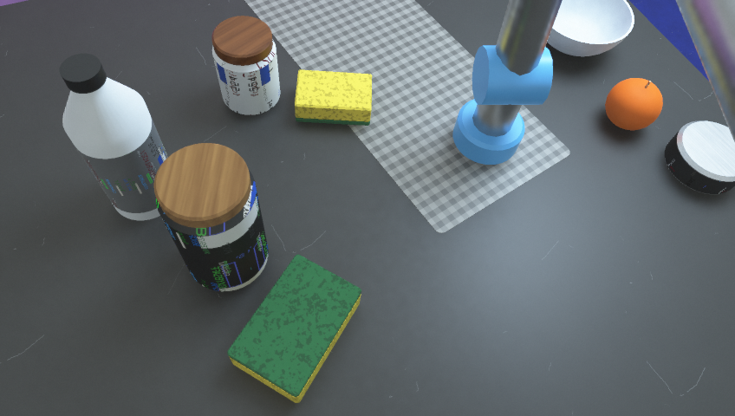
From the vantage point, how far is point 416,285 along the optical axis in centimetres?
54.4

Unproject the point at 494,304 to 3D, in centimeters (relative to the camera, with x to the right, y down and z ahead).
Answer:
(12.5, 9.5, 53.9)

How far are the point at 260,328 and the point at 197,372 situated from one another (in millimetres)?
72

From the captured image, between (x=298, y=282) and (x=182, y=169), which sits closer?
(x=182, y=169)

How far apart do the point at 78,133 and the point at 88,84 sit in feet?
0.164

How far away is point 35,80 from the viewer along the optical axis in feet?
2.107

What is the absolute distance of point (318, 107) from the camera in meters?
0.614

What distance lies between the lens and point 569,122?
0.665 metres

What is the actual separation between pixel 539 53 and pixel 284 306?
12.97 inches

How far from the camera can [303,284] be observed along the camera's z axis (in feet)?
1.644

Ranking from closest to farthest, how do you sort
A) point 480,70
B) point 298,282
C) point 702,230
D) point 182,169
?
point 182,169, point 298,282, point 480,70, point 702,230

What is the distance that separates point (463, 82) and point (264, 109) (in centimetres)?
24.8

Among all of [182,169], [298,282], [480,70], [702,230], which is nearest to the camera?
[182,169]

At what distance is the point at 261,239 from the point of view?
1.623 feet

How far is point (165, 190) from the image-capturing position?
0.418 meters

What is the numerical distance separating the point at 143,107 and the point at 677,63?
667 millimetres

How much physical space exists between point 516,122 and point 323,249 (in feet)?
0.844

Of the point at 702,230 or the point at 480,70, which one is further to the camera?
the point at 702,230

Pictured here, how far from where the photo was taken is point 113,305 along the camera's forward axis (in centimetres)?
51.2

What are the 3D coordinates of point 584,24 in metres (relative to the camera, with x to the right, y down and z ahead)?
(0.297, -0.251, 0.749)

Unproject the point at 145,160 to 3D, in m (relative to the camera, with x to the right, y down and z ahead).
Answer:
(-0.200, -0.042, 0.492)

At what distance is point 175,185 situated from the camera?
42.0cm
